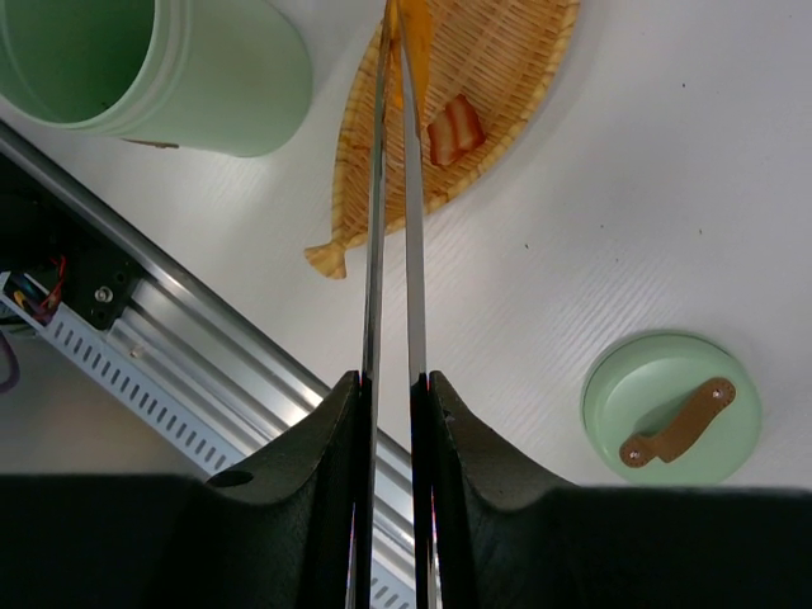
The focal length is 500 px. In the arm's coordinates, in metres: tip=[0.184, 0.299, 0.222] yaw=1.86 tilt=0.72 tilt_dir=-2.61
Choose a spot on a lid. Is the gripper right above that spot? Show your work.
Lid: at (652, 379)
Spot straight below the gripper: (459, 287)
Offset right in the image ≈ 0.127 m
Offset up in the image ≈ -0.052 m
Image right, in the arm's axes = (cos(yaw), sin(yaw)) = (cos(1.86), sin(1.86)) = (-0.285, 0.958)
Image up, in the arm's axes = (-sin(yaw), cos(yaw)) = (-0.958, -0.285)
Move = offset right × image right + offset up × image up = 0.127 × (-0.285, 0.958) + (-0.052) × (-0.958, -0.285) = (0.014, 0.136) m
Target = tip + move = (0.184, 0.299) + (0.014, 0.136) = (0.198, 0.435) m
Length of the move = √(0.014² + 0.136²) = 0.137 m
Lined up (within 0.02 m)? 0.137 ≥ 0.02, so no
